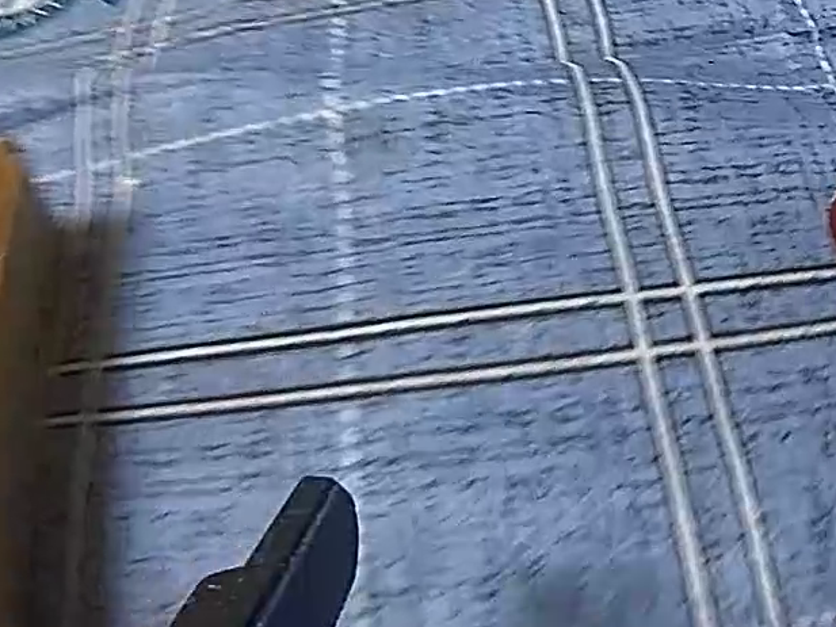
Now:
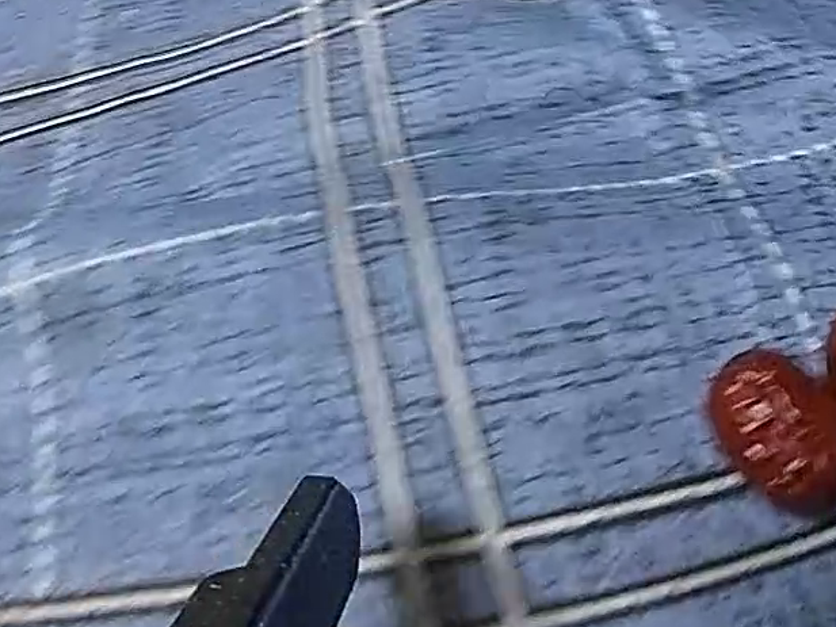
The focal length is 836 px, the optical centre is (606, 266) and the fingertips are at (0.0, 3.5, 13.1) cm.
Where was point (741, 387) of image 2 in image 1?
out of view
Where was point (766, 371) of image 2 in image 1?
out of view
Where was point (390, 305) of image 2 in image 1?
[619, 142]
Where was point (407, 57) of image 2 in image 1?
out of view
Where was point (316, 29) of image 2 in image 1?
out of view
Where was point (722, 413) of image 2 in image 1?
out of view
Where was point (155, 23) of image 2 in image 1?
out of view
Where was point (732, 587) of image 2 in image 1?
out of view
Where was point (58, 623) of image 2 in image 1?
[356, 340]
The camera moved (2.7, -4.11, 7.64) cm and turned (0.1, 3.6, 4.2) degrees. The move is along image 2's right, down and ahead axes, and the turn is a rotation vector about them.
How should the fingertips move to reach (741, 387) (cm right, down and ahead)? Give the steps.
Same point in image 1: out of view, so can't triangulate
Depth ≈ 13.9 cm
Right of the camera = (x − centre x) × depth / focal length = (741 − 606) × 13.9 / 836 = 2.2 cm
Down from the camera = (y − centre y) × depth / focal length = (387 − 266) × 13.9 / 836 = 2.0 cm
From the fingertips = (right, down, depth) − fingertips = (2.2, 2.0, 13.9) − (0.0, 3.5, 13.1) = (2.2, -1.5, 0.8) cm
Between the fingers? maybe
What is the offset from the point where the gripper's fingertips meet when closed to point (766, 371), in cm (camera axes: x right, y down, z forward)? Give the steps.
Same point in image 1: out of view, so can't triangulate
Depth ≈ 13.9 cm
Right of the camera = (x − centre x) × depth / focal length = (766 − 606) × 13.9 / 836 = 2.7 cm
Down from the camera = (y − centre y) × depth / focal length = (371 − 266) × 13.9 / 836 = 1.7 cm
From the fingertips = (right, down, depth) − fingertips = (2.7, 1.7, 13.9) − (0.0, 3.5, 13.1) = (2.7, -1.8, 0.8) cm
Between the fingers? maybe
